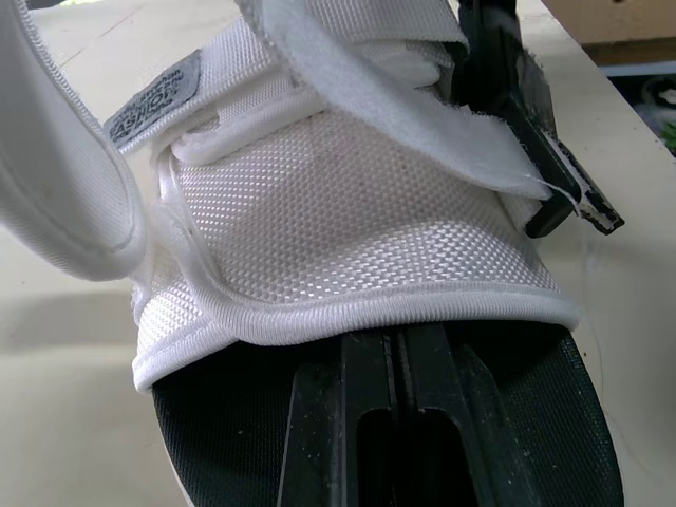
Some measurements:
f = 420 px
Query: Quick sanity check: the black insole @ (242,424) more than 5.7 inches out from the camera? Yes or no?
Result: no
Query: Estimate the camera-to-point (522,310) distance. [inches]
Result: 3.0
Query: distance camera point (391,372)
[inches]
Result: 2.5
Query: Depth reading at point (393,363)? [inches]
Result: 2.6
